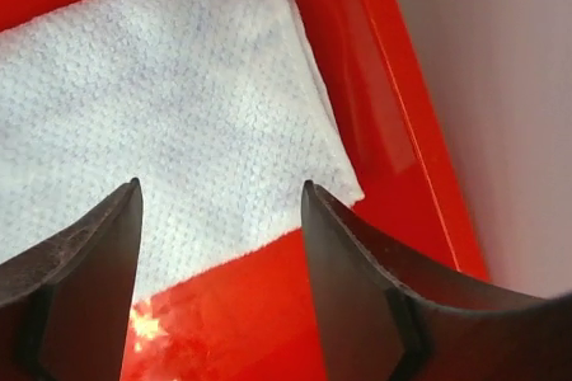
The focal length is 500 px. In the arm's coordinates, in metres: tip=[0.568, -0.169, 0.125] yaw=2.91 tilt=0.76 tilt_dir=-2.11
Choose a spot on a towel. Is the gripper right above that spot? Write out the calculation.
Towel: pixel (176, 80)
Going straight down, the gripper lands at: (172, 146)
Gap right in the image ≈ 0.001 m
Gap up in the image ≈ 0.029 m
Image right, in the arm's axes = (cos(yaw), sin(yaw)) = (cos(2.91), sin(2.91)) = (-0.973, 0.230)
Image up, in the arm's axes = (-sin(yaw), cos(yaw)) = (-0.230, -0.973)
Move = gap right × image right + gap up × image up = 0.001 × (-0.973, 0.230) + 0.029 × (-0.230, -0.973) = (-0.008, -0.028) m
Target = tip + move = (0.568, -0.169) + (-0.008, -0.028) = (0.560, -0.197) m
Length of the move = √((-0.008)² + (-0.028)²) = 0.029 m
Lined up (within 0.02 m)? 0.029 ≥ 0.02, so no
